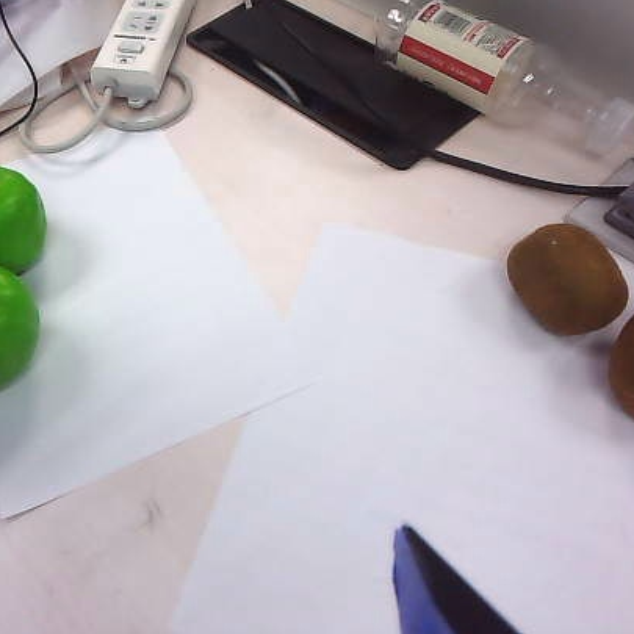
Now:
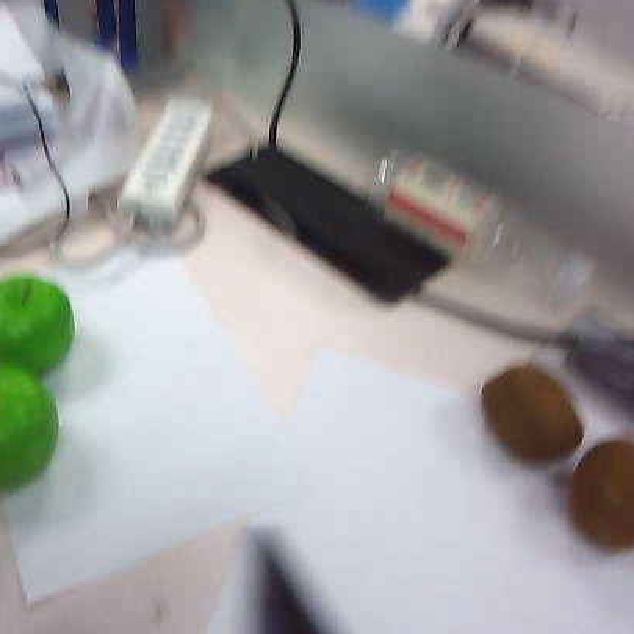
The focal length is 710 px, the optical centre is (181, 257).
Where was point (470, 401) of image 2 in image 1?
[496, 270]
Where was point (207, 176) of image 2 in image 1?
[193, 38]
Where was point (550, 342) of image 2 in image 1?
[587, 196]
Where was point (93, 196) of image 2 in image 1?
[66, 71]
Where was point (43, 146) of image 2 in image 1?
[2, 19]
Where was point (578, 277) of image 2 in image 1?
[621, 122]
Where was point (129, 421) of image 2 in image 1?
[112, 317]
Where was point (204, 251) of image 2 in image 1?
[192, 123]
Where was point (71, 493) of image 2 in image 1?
[51, 398]
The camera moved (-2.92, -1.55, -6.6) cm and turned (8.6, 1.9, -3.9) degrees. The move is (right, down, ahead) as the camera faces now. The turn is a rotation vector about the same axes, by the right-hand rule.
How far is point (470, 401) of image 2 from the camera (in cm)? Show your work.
In image 1: (496, 270)
Lens distortion: small
Corrected for the turn = (496, 270) rotated by (-8.6, -1.9, 3.9) degrees = (468, 398)
Parallax in y = 398 - 401 = -3 px, too small to triangulate
Estimated depth ≈ 55.8 cm
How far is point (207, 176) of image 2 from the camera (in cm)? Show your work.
In image 1: (193, 38)
Lens distortion: small
Corrected for the turn = (193, 38) rotated by (-8.6, -1.9, 3.9) degrees = (180, 151)
Parallax in x = 180 - 207 = -27 px
Pixels from centre = 180 - 181 = -1 px
Depth = (focal length * move right - pixels from centre * move ahead) / parallax = (710 * (-2.92) - (-1) * (-6.6)) / (-27) = (-2073.2 - 6.6) / (-27) = -2079.8 / (-27) = 77.0 cm
